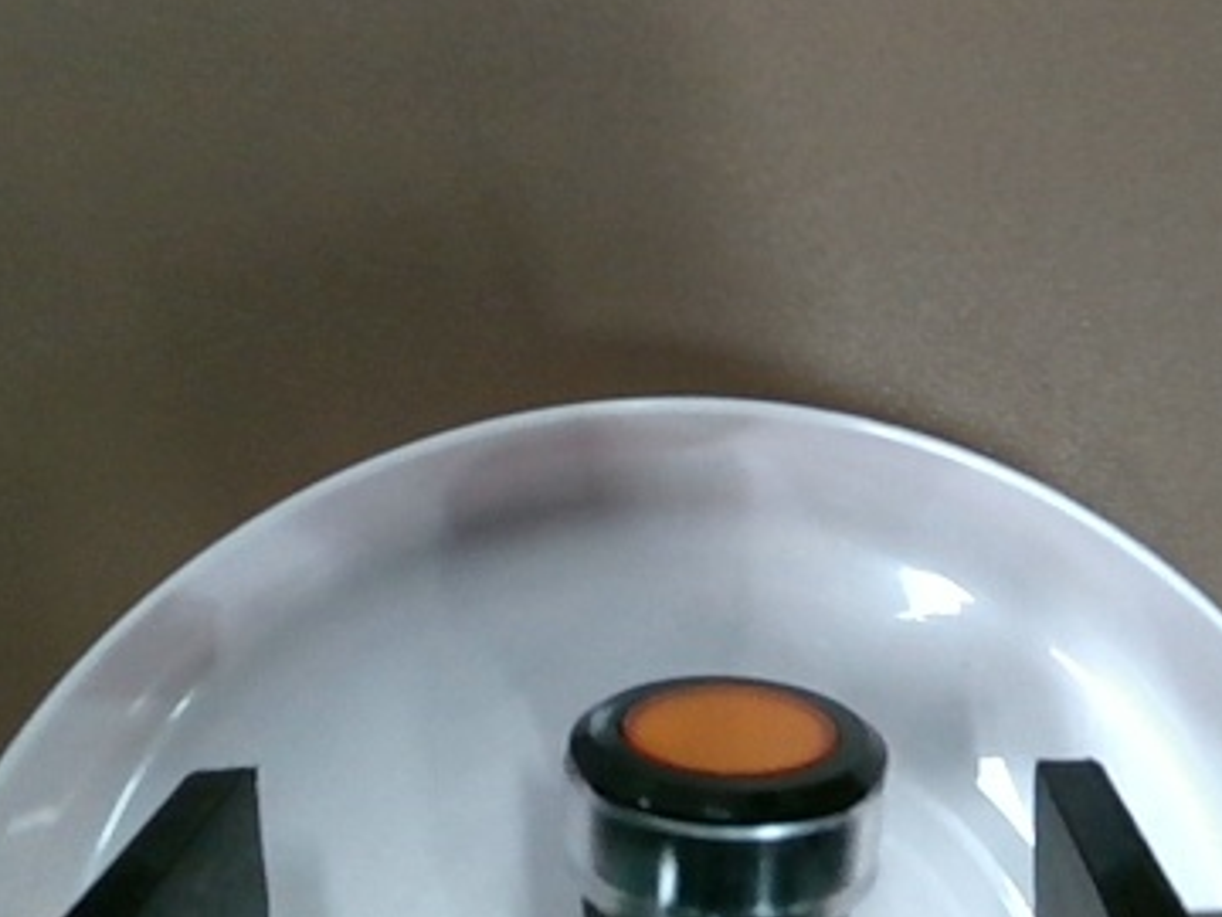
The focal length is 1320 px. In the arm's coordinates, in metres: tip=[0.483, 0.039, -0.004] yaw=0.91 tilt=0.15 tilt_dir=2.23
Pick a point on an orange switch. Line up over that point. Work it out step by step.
Orange switch: at (728, 799)
Spot straight below the gripper: (648, 789)
Error right in the image ≈ 0.009 m
Error up in the image ≈ 0.011 m
Image right, in the arm's axes = (cos(yaw), sin(yaw)) = (cos(0.91), sin(0.91)) = (0.614, 0.790)
Image up, in the arm's axes = (-sin(yaw), cos(yaw)) = (-0.790, 0.614)
Move = error right × image right + error up × image up = 0.009 × (0.614, 0.790) + 0.011 × (-0.790, 0.614) = (-0.003, 0.014) m
New position = tip + move = (0.483, 0.039) + (-0.003, 0.014) = (0.480, 0.053) m
Distance to move = √((-0.003)² + 0.014²) = 0.014 m
Lined up before moving (within 0.02 m)? 0.014 < 0.02, so yes
